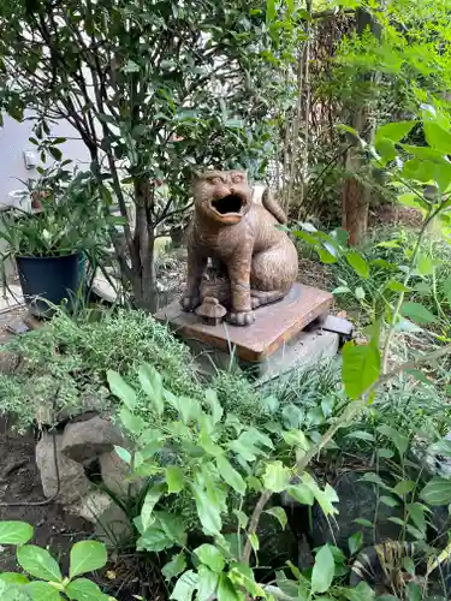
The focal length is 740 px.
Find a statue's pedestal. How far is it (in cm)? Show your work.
Location: (261, 337)
Endpoints: (160, 320), (336, 334)
Size in the image = sqrt((336 - 160)^2 + (334 - 320)^2) = 177 px
Physical size ≈ 66.7 cm
Distance from the camera = focal length * physical size / size in the image = 740 * 66.7 / 177 = 278.9 cm
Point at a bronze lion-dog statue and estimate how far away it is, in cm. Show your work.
Location: (236, 249)
Endpoints: (227, 171), (244, 325)
Size in the image = sqrt((244 - 227)^2 + (325 - 171)^2) = 155 px
Physical size ≈ 57.0 cm
Distance from the camera = focal length * physical size / size in the image = 740 * 57.0 / 155 = 272.1 cm
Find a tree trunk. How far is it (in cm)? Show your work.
Location: (354, 160)
Endpoints: (351, 244), (363, 11)
Size in the image = sqrt((363 - 351)^2 + (244 - 11)^2) = 233 px
Physical size ≈ 135.7 cm
Distance from the camera = focal length * physical size / size in the image = 740 * 135.7 / 233 = 431.0 cm
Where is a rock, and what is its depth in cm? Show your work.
Location: (65, 471)
Endpoints: (42, 436), (76, 500)
Size in the image = sqrt((76 - 42)^2 + (500 - 436)^2) = 72 px
Physical size ≈ 26.3 cm
Distance from the camera = focal length * physical size / size in the image = 740 * 26.3 / 72 = 270.3 cm
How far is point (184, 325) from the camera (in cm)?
280.1
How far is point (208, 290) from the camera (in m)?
2.83
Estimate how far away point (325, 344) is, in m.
3.10
